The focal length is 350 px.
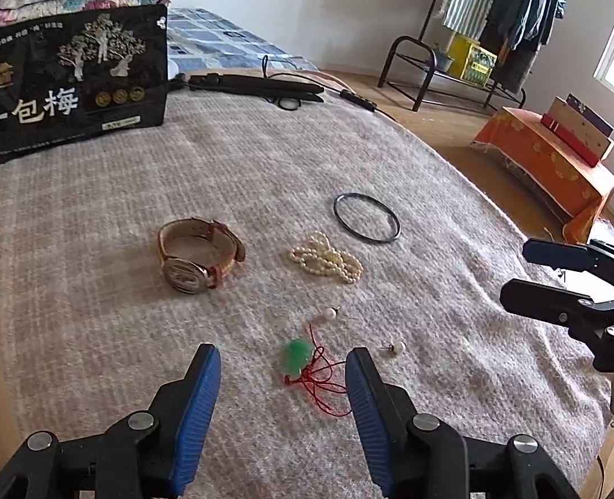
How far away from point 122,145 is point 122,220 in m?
0.122

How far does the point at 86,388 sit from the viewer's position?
0.157 meters

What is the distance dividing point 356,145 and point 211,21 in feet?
3.285

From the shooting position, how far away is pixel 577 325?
13.2cm

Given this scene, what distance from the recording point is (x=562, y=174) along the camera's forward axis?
1266mm

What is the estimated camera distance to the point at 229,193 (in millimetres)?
310

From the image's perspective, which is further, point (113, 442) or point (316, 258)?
point (316, 258)

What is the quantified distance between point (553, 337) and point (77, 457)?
40.6cm

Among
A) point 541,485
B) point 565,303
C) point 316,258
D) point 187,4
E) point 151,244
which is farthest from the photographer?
point 187,4

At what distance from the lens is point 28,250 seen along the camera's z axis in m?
0.205

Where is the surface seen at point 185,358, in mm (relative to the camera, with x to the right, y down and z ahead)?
(-72, 65, 191)

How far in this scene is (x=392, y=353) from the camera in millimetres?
237

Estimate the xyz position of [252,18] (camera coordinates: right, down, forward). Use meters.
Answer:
(-0.247, -1.172, 1.472)

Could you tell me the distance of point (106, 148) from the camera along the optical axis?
1.040 ft

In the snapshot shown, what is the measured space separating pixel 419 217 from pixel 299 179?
135 mm

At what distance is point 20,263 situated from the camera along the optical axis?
19.6cm

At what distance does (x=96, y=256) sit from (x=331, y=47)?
2041mm

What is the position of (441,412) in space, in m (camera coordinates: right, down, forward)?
(0.096, 0.111, 0.211)

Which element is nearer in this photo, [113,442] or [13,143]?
[113,442]

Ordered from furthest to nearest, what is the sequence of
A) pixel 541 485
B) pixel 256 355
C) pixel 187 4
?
1. pixel 187 4
2. pixel 256 355
3. pixel 541 485

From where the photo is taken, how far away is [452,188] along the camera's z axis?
447 mm

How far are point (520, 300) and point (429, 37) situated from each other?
233.1cm

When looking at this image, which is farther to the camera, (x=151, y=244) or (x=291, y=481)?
(x=151, y=244)
